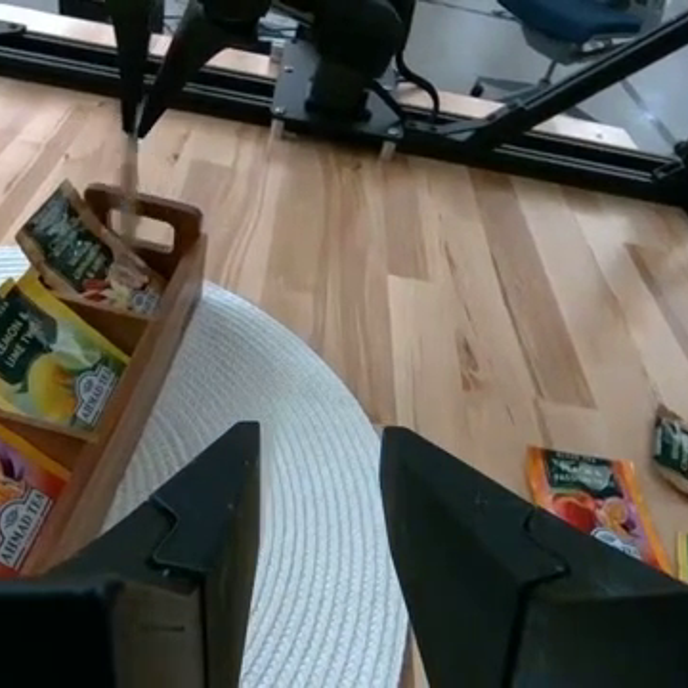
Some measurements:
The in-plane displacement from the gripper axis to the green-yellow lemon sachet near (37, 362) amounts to 118 mm to the left and 45 mm down.
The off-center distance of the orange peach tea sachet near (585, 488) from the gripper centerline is 157 mm to the right.
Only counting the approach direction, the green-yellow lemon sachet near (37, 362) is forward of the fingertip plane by 161 mm.
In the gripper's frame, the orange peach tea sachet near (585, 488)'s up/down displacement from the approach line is 130 mm down.
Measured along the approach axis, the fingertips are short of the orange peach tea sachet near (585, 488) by 193 mm.
